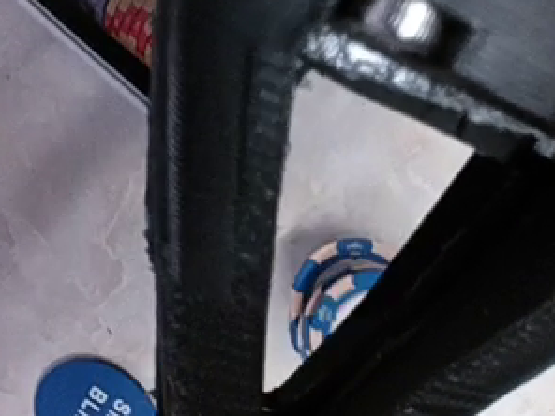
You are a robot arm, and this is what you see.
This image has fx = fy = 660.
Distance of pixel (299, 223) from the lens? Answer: 22.1cm.
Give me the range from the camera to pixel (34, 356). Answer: 23.7cm.
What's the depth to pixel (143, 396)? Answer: 23.0cm.
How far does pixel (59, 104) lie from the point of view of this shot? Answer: 22.5cm.
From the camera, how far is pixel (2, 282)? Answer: 23.5cm.
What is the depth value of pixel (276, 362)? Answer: 22.7cm.
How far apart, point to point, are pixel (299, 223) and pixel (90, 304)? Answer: 8.1cm.
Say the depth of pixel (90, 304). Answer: 23.2cm.
